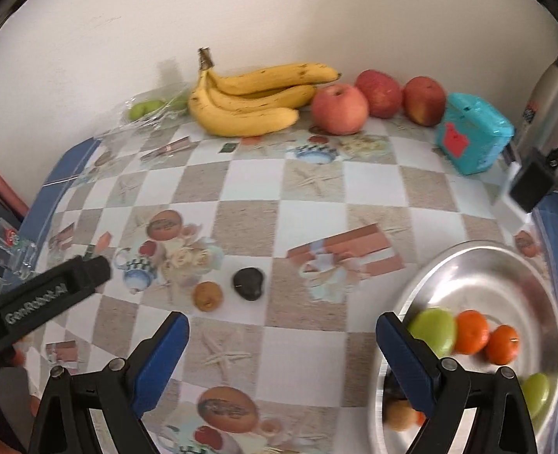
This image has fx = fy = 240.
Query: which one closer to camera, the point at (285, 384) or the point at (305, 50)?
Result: point at (285, 384)
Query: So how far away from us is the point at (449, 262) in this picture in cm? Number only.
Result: 15.5
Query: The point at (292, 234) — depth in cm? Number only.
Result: 21.9
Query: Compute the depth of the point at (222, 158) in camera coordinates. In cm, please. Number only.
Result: 29.1
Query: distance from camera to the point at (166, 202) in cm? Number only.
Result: 26.8
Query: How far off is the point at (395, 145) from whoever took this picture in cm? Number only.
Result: 27.1
